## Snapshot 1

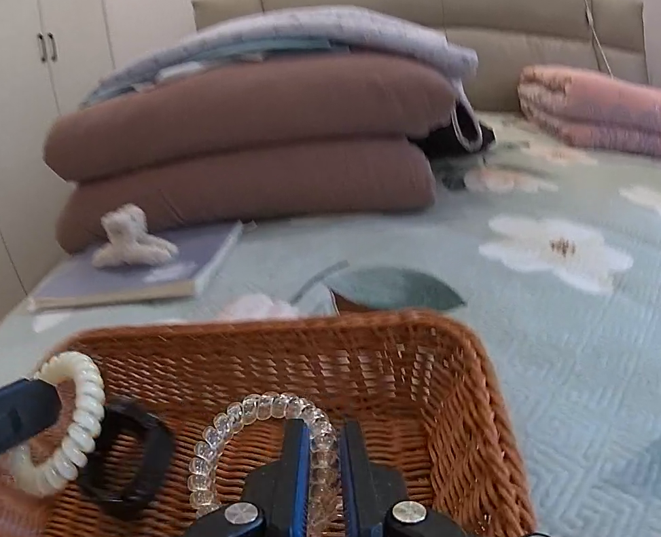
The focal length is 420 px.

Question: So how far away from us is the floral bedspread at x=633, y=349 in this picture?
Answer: ~278 millimetres

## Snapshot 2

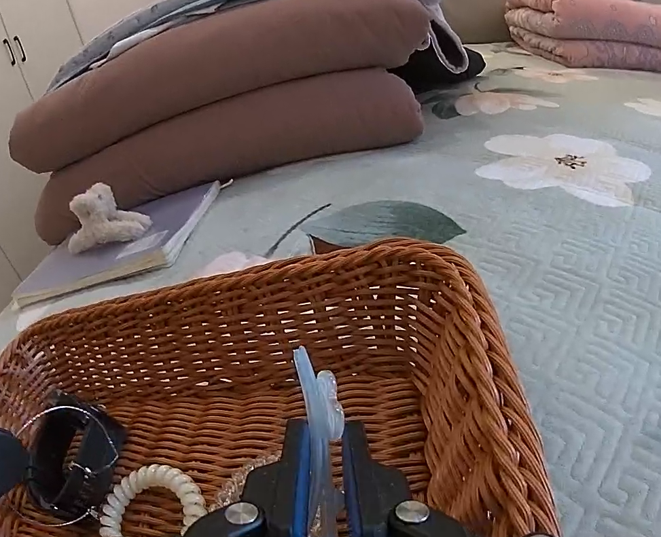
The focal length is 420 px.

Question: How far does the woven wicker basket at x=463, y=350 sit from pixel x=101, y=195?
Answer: ~451 millimetres

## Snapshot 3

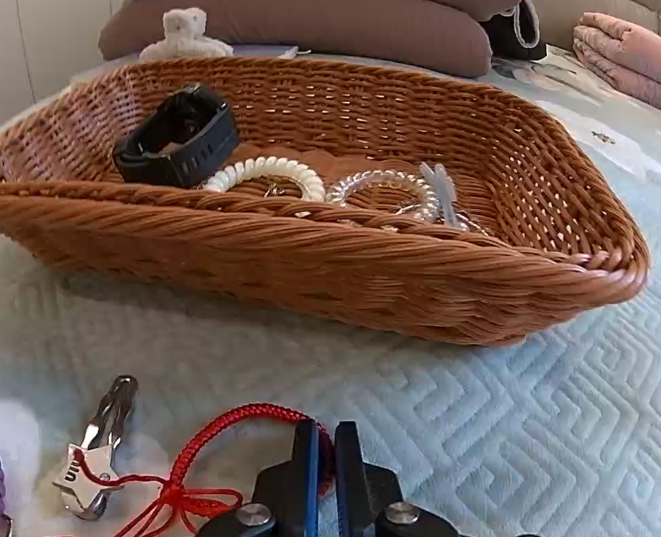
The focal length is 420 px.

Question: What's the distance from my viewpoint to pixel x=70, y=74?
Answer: ~1174 millimetres

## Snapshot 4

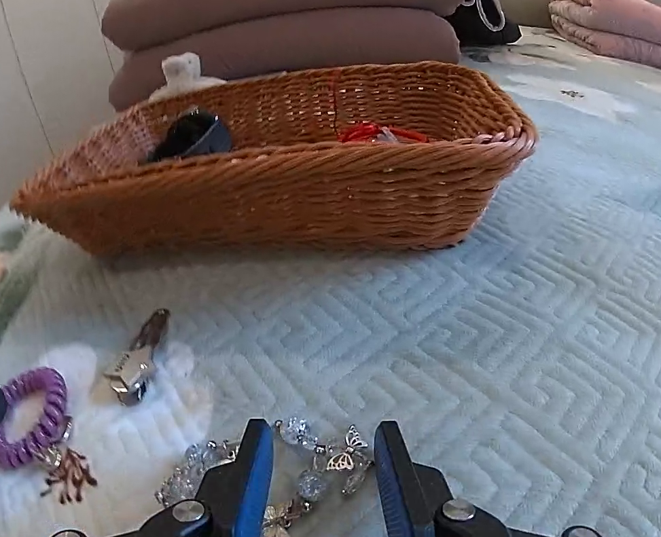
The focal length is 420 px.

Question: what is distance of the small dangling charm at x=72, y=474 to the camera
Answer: ~123 millimetres

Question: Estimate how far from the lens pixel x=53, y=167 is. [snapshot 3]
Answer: ~192 millimetres

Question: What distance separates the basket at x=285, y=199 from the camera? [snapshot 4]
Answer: ~181 millimetres

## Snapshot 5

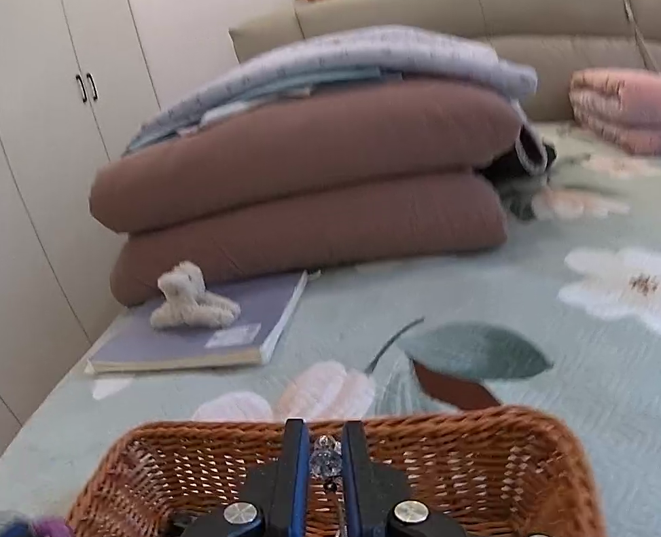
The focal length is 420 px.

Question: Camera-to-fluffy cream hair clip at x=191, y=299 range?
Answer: ~478 millimetres

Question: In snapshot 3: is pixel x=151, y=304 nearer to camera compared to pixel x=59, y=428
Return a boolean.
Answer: False

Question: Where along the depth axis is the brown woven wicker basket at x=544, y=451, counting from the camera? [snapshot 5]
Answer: ~175 millimetres

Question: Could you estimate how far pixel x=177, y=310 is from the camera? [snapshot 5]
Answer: ~480 millimetres

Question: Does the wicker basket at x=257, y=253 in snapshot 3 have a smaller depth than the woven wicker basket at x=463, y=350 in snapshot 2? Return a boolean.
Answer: True

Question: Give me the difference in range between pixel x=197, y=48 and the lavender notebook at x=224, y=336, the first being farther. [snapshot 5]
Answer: ~1235 millimetres

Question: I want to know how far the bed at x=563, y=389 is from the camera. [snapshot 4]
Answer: ~129 millimetres

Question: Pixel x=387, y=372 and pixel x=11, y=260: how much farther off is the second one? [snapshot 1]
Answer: ~858 millimetres

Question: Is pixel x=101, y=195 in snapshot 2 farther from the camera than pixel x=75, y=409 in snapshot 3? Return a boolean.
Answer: True

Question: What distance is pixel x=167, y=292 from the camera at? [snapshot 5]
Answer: ~480 millimetres

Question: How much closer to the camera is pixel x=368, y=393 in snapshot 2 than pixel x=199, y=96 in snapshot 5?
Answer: 448 millimetres

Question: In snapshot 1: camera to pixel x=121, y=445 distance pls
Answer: ~226 millimetres

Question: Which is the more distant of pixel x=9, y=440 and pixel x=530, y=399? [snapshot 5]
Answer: Pixel x=9, y=440

